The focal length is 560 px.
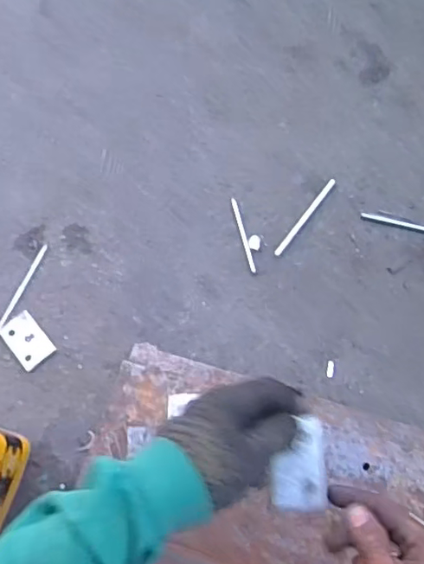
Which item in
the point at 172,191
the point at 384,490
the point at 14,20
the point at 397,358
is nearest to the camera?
the point at 384,490

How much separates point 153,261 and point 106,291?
6.8cm

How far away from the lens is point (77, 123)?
2.624ft

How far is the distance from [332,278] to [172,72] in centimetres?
39.2

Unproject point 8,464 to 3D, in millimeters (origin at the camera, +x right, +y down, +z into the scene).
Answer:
(-204, 184, 585)

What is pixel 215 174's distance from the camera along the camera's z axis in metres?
0.73

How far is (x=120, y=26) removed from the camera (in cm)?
86.7

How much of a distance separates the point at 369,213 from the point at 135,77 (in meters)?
0.40

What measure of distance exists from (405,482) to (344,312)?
7.69 inches

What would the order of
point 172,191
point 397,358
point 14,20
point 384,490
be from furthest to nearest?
point 14,20
point 172,191
point 397,358
point 384,490

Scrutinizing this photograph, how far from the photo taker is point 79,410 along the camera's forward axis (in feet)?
2.12

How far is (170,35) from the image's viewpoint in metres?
0.84

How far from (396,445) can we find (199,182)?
399 millimetres

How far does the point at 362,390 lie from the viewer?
2.010 ft

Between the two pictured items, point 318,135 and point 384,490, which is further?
point 318,135

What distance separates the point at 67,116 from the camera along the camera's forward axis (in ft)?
2.64

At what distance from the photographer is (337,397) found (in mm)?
617

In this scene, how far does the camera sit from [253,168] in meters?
0.73

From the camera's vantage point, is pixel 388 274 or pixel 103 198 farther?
pixel 103 198

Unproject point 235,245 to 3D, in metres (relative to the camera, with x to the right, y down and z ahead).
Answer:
(0.032, -0.046, 0.691)

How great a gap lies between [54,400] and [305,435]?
0.34m

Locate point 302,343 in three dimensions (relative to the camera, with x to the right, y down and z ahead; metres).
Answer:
(0.107, 0.072, 0.646)

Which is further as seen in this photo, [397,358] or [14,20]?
[14,20]
